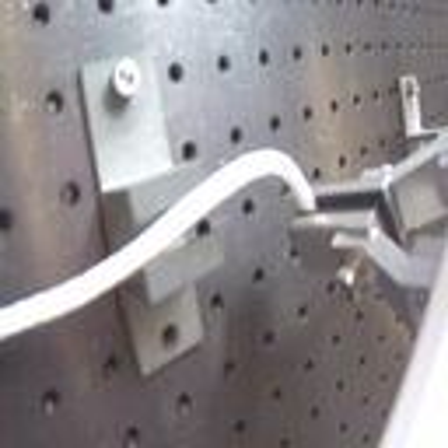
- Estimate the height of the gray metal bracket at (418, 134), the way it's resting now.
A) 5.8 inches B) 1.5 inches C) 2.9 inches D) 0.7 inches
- D
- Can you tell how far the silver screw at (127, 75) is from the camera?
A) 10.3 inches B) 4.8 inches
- B
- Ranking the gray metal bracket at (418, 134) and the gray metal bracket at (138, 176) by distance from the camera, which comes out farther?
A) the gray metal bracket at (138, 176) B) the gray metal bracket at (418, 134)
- B
